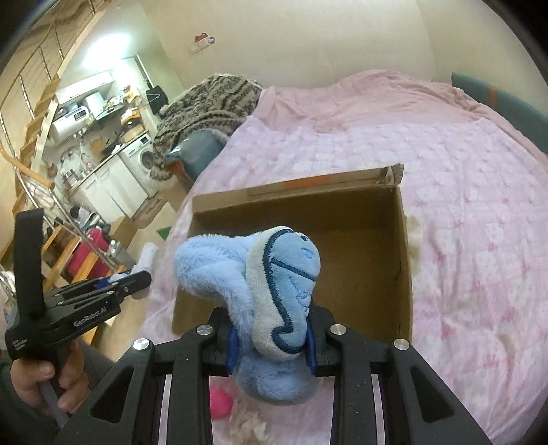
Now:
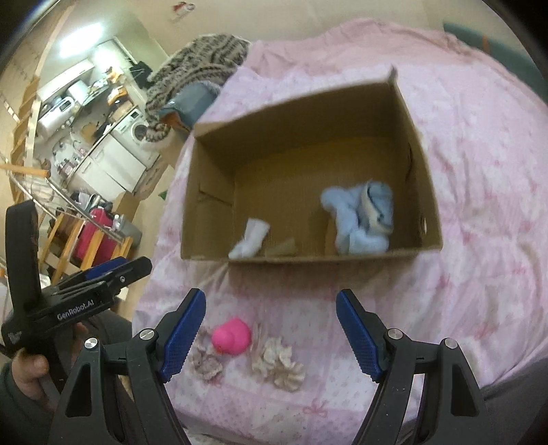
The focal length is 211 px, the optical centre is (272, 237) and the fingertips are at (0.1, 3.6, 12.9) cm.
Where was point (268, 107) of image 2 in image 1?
[265, 201]
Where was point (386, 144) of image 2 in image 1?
[382, 237]
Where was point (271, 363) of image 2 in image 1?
[247, 433]
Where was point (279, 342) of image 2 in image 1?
[255, 416]
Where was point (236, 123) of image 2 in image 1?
[233, 208]
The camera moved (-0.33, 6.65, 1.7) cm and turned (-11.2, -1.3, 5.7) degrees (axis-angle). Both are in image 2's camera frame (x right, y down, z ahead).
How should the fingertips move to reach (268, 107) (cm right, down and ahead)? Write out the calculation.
Match in image 1: (265, 201)
Lens distortion: too large to triangulate
Depth by eye ≈ 22.3 cm
Right of the camera ≈ -0.5 cm
Down from the camera ≈ -15.9 cm
Offset = (right, down, depth) − fingertips = (-0.5, -15.9, 22.3) − (0.1, 3.6, 12.9) = (-0.6, -19.5, 9.4) cm
If I closed now, would that point be between the fingertips? no
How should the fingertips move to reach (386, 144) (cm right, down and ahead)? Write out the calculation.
Match in image 1: (382, 237)
Lens distortion: too large to triangulate
Depth by eye ≈ 24.7 cm
Right of the camera ≈ 16.2 cm
Down from the camera ≈ -13.2 cm
Offset = (right, down, depth) − fingertips = (16.2, -13.2, 24.7) − (0.1, 3.6, 12.9) = (16.1, -16.8, 11.8) cm
If I closed now, would that point be between the fingertips? no
